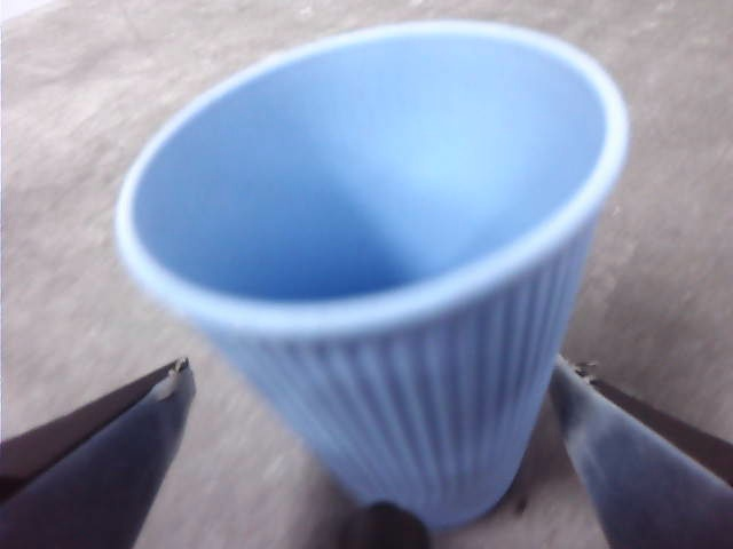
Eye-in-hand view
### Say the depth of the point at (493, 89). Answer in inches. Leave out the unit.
4.3

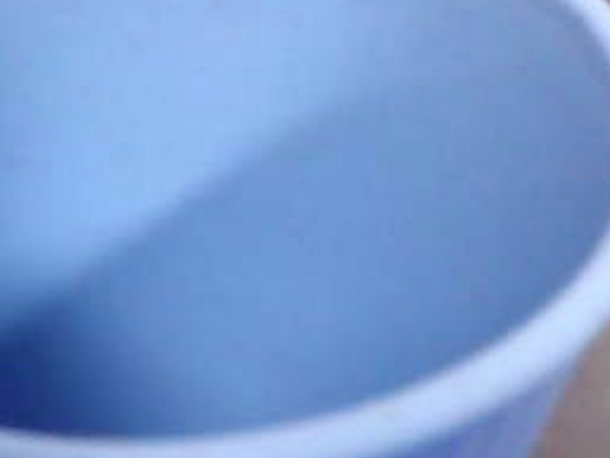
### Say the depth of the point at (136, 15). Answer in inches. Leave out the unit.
4.7

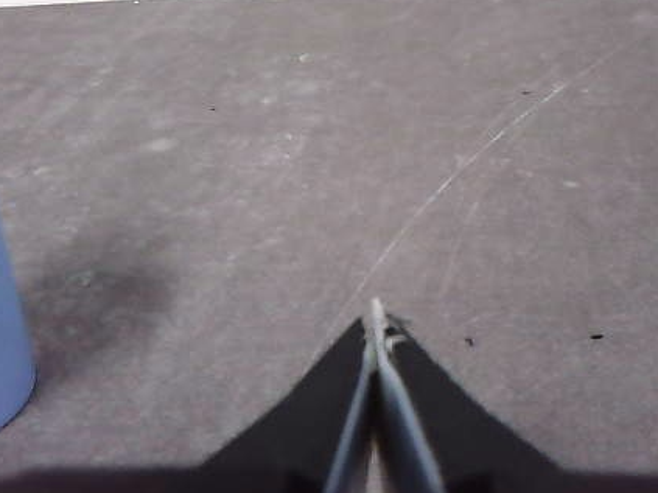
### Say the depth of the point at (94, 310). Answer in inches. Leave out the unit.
13.3

